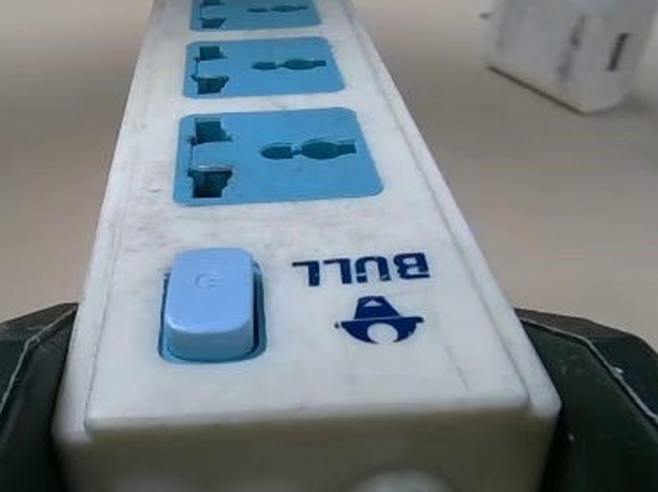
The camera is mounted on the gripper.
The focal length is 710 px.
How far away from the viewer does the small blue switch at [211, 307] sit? 3.1 in.
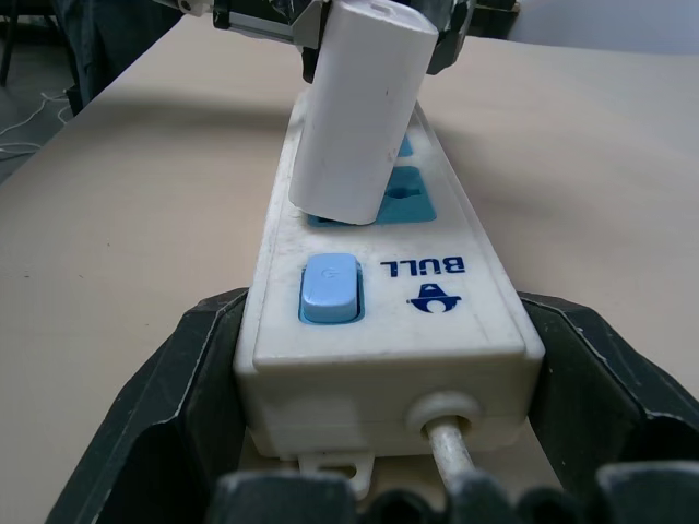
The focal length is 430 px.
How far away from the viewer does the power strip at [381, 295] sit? 3.4 in.
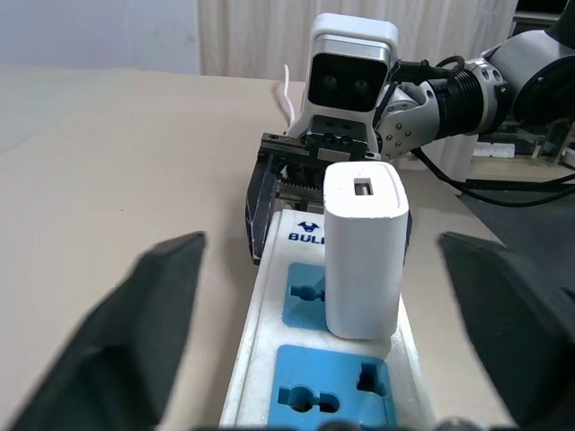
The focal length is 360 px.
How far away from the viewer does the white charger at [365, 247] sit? 3.9 in.
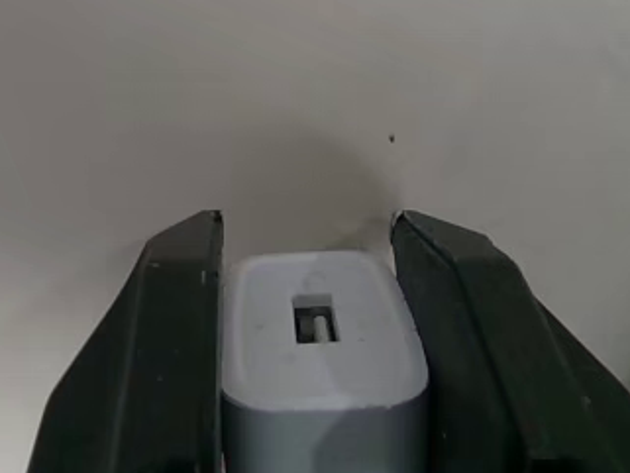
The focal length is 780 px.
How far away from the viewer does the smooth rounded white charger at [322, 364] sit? 3.2 in.
